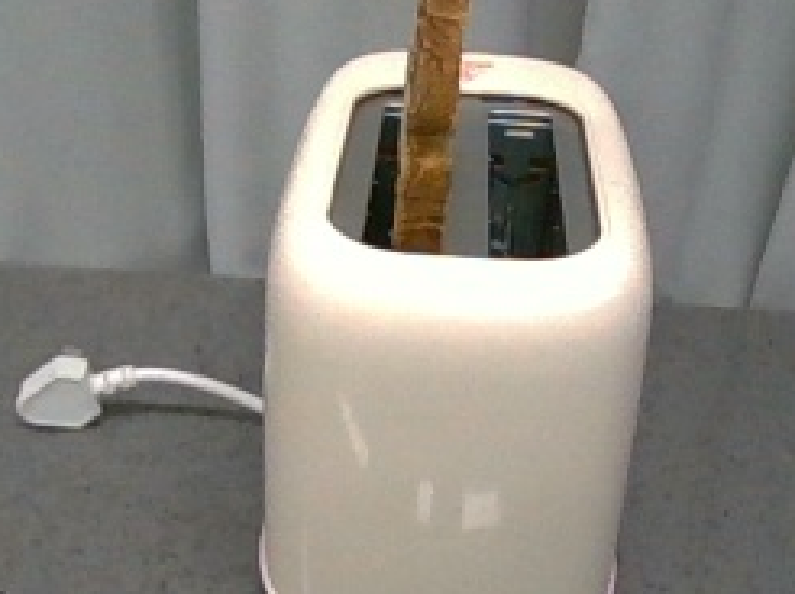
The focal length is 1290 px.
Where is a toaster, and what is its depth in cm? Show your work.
Position in the image: (447, 389)
Endpoints: (267, 353), (642, 364)
Apparent span = √((642 − 267)² + (364 − 353)²) = 375 px
Physical span ≈ 12.3 cm
Distance from the camera = focal length × physical span ÷ apparent span = 1290 × 12.3 ÷ 375 = 42.3 cm
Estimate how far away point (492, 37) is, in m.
0.646
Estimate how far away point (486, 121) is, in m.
0.508
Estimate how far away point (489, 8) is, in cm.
63.9
